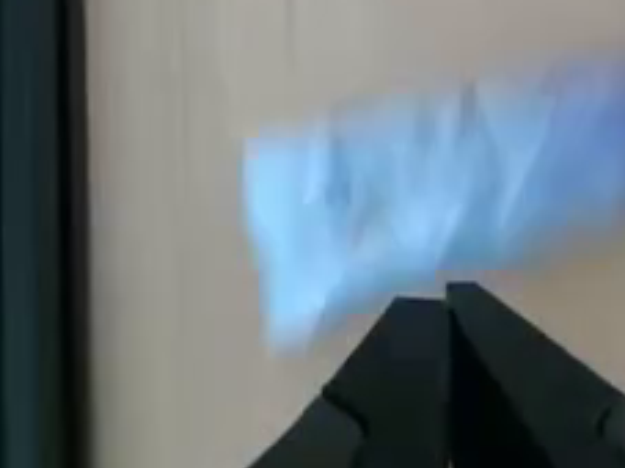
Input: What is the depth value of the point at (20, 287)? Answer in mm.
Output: The point at (20, 287) sits about 162 millimetres away.
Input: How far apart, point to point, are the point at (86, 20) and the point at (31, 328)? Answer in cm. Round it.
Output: 6 centimetres
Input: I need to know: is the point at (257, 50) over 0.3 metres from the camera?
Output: nope
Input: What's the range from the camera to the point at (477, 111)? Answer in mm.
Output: That's 148 millimetres.
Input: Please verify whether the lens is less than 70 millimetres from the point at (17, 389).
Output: nope
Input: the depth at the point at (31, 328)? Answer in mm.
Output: That's 162 millimetres.
